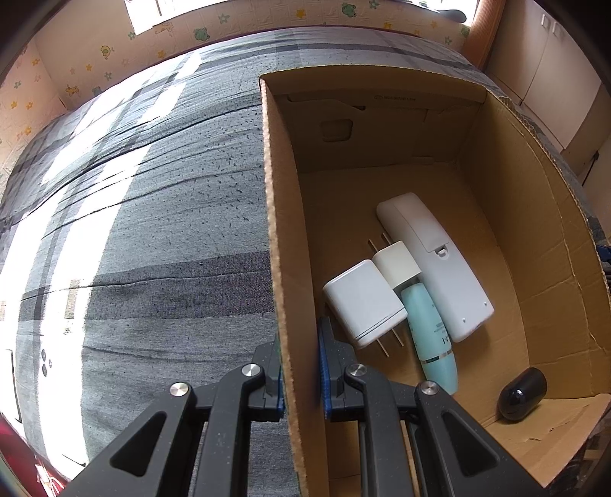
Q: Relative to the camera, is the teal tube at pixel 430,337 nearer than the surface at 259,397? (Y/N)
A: N
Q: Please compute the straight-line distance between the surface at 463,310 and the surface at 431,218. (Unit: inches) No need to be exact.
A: A straight line from the surface at 463,310 to the surface at 431,218 would be 3 in long.
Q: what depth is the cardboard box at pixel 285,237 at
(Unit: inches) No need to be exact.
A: From where the picture was taken, the cardboard box at pixel 285,237 is about 3 in away.
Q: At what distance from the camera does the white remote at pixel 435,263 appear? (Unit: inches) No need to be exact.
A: Along the camera's viewing axis, the white remote at pixel 435,263 is 6 in out.
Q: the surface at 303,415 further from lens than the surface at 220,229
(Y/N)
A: N
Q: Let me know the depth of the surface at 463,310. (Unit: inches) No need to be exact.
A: The depth of the surface at 463,310 is 6 in.
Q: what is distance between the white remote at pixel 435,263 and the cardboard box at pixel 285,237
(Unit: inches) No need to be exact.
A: Straight-line distance, the white remote at pixel 435,263 to the cardboard box at pixel 285,237: 5 in.
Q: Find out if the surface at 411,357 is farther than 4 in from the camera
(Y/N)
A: Y
